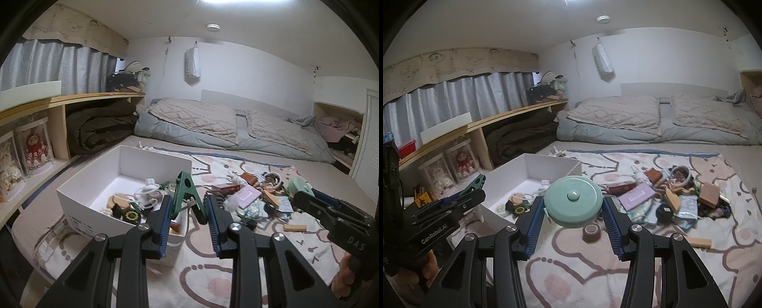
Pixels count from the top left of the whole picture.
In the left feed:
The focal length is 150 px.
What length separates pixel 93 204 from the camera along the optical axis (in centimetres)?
33.4

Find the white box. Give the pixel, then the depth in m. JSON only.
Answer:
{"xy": [95, 175], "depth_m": 0.343}

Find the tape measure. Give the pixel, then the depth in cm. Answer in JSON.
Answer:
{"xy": [298, 187], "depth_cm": 13.2}

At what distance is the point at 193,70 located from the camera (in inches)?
43.42

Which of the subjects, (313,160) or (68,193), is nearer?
(68,193)

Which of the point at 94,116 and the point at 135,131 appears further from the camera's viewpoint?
the point at 135,131

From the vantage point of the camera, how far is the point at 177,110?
1.024 m

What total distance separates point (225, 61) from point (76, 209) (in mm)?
1515

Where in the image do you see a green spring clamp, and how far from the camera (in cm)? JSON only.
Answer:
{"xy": [186, 193], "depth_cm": 11.7}

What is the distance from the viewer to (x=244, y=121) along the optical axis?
47.84 inches

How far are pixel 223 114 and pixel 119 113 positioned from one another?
0.803 m

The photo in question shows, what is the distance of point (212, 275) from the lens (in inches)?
8.67

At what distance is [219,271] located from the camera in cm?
23.0

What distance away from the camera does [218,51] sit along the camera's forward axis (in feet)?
3.539

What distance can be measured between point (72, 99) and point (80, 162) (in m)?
0.290

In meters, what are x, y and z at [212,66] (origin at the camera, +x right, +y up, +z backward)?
(0.239, 0.927, -1.156)

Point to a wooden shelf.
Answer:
(47, 104)

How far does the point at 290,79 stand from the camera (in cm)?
110.2

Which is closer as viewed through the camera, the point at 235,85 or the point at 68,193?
the point at 68,193

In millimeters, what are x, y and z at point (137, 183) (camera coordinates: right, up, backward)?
(-175, -74, -484)

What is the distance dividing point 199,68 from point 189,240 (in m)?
1.321
